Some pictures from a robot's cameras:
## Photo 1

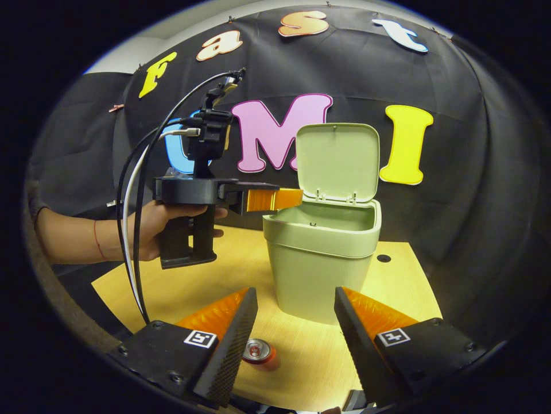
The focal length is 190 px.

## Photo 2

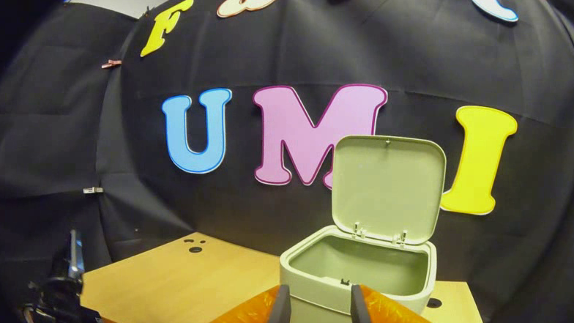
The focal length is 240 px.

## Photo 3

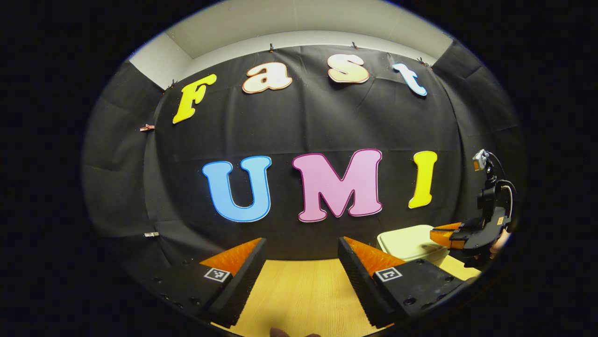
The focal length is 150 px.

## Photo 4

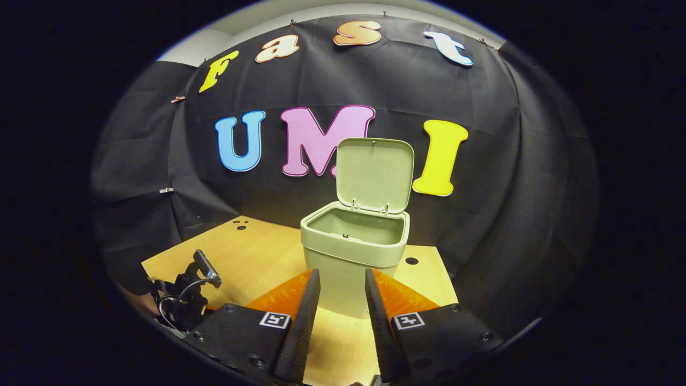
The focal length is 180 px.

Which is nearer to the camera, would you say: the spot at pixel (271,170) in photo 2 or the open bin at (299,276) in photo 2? open bin at (299,276) in photo 2
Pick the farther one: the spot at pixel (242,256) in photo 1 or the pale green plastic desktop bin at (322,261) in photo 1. spot at pixel (242,256) in photo 1
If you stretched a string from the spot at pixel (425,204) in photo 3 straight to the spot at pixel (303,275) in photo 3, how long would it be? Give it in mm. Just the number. 703
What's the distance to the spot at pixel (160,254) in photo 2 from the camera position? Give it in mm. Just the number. 740
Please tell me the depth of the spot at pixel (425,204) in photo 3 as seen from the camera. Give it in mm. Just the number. 527
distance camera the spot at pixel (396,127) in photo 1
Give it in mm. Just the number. 411
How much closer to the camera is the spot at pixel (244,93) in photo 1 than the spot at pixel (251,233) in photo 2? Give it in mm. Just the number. 244
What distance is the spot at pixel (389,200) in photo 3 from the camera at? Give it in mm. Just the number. 546
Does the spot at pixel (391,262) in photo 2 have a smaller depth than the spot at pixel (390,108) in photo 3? Yep.
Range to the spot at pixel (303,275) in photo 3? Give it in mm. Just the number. 539
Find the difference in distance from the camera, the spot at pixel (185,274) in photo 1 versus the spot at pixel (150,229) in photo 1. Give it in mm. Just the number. 396
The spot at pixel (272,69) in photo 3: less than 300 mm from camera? Nope.
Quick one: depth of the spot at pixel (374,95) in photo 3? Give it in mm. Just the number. 534
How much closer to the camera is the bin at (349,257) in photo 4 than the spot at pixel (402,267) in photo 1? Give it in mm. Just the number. 204
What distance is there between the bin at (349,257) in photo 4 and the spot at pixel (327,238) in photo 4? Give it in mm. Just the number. 53
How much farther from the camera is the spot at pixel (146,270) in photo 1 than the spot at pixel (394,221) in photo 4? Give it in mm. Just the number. 129
